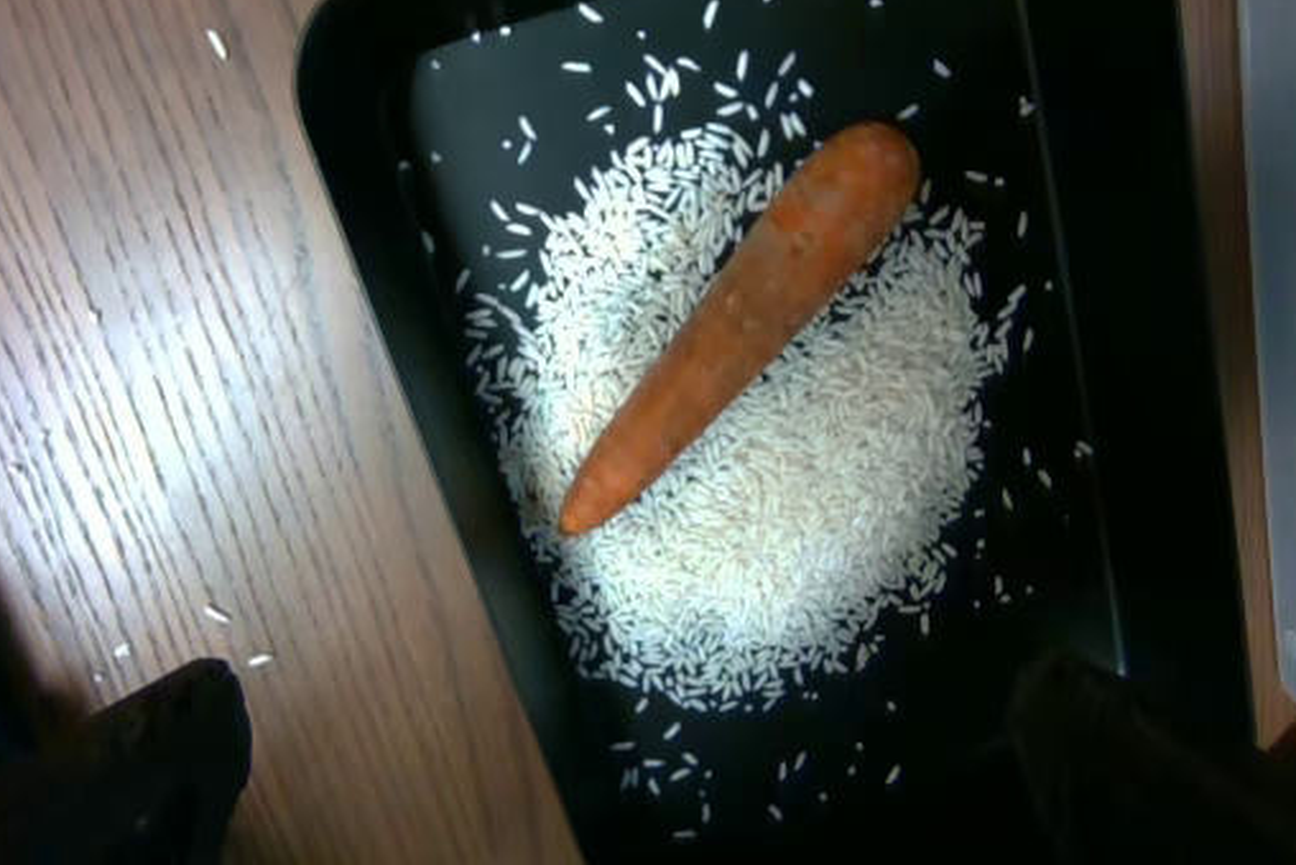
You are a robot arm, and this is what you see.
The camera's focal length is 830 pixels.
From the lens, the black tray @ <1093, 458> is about 25cm away.
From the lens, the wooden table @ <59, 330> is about 21cm away.
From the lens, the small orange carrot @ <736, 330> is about 20cm away.
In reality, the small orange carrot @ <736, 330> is 2cm wide.
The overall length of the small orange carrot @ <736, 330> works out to 12cm.
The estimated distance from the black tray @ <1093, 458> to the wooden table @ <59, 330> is 29cm.
